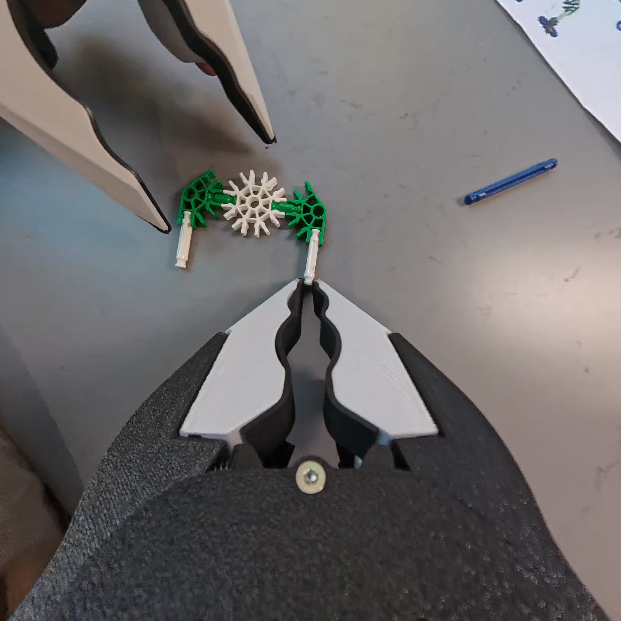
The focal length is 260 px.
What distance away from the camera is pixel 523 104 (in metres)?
0.159

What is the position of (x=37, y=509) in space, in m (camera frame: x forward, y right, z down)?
(0.138, -0.144, 0.105)

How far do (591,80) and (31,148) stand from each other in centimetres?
34.3

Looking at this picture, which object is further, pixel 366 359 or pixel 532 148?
pixel 532 148

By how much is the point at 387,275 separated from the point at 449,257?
0.038 m

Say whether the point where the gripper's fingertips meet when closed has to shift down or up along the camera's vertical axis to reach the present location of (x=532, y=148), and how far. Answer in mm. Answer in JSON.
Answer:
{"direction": "up", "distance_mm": 84}

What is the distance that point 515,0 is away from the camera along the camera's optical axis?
16.1cm

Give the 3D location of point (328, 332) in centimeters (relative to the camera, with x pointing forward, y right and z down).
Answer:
(10.4, 0.7, 0.9)

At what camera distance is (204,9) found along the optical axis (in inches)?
4.09

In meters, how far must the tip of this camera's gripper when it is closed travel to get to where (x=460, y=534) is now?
0.123

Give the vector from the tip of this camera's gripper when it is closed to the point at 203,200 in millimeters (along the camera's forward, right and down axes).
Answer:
(3, -64, -51)

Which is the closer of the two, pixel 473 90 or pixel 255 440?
pixel 255 440

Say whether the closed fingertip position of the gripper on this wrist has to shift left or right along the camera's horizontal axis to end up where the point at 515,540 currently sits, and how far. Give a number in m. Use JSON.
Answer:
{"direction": "right", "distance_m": 0.037}

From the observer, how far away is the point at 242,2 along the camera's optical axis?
6.39 inches

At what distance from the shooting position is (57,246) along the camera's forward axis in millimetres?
156

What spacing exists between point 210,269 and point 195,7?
0.110 meters

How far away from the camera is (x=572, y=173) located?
157mm

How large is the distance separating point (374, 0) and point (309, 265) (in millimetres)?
172

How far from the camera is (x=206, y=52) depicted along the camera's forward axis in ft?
0.374

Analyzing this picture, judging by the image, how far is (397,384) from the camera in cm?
7.7

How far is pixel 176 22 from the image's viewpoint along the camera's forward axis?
0.358 feet

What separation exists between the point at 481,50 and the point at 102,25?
0.771 feet

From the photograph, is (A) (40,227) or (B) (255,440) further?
(A) (40,227)

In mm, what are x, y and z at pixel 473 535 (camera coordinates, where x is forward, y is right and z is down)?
(44, 28, 38)

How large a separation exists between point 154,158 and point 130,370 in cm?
12.9
